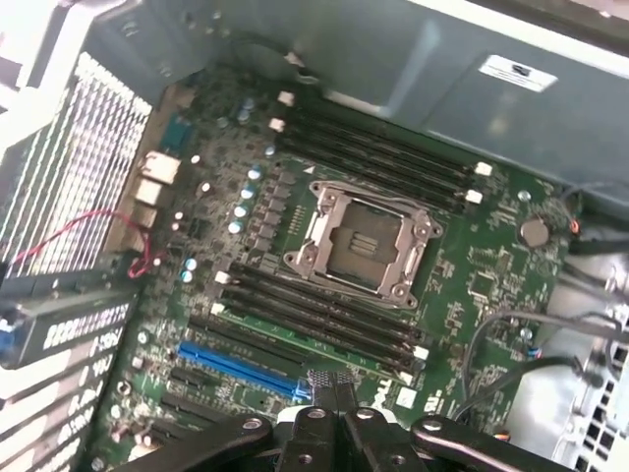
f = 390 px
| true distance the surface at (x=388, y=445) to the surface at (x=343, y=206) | 0.21 m |
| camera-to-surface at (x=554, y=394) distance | 0.30 m |
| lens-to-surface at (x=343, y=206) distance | 0.28 m |
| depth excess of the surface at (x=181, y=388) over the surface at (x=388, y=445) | 0.21 m |
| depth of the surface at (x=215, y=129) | 0.29 m |
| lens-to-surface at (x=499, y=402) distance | 0.28 m |
